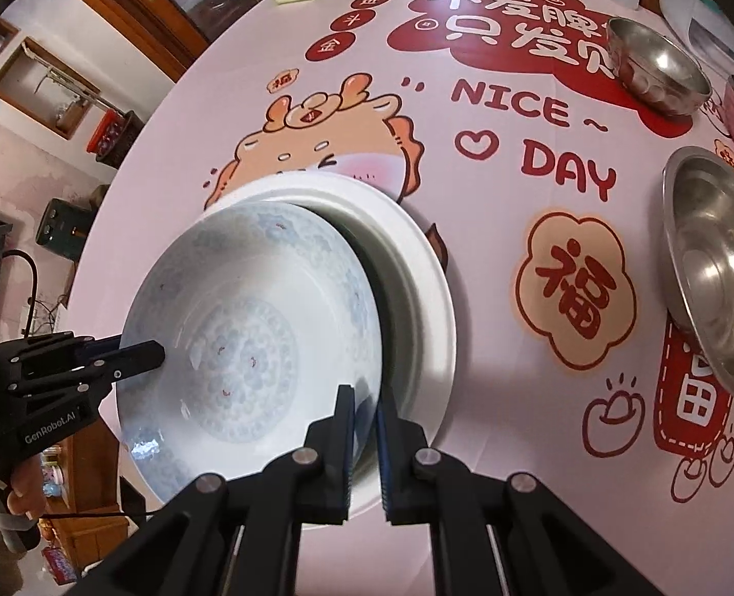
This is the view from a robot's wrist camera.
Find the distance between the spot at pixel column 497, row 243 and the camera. approx. 0.167 meters
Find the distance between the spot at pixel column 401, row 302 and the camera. approx. 0.156 meters
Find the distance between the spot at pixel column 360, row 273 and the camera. approx. 0.128 meters
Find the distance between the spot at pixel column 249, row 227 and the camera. approx. 0.164 meters
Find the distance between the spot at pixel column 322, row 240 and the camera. approx. 0.144 meters
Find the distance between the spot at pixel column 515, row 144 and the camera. approx. 0.177 meters
